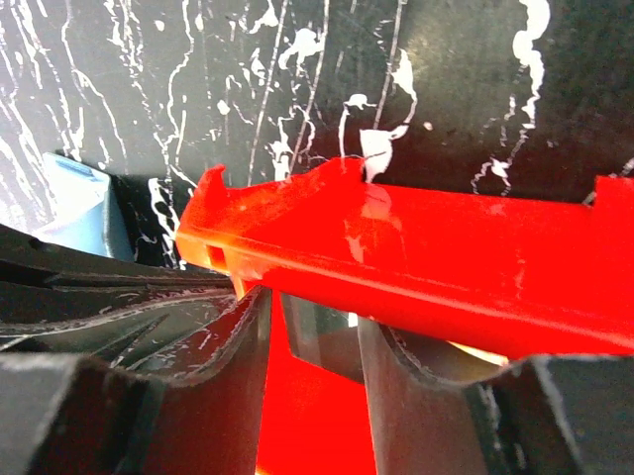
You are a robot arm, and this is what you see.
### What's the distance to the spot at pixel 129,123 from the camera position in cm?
22.8

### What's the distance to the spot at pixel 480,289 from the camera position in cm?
8.3

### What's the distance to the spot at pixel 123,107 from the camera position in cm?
22.5

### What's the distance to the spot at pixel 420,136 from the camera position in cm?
13.9

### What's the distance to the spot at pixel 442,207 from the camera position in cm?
12.8

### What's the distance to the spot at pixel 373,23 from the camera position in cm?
13.0

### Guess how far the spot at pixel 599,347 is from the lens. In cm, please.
7.0

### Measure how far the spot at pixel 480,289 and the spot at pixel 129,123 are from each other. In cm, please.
22.3

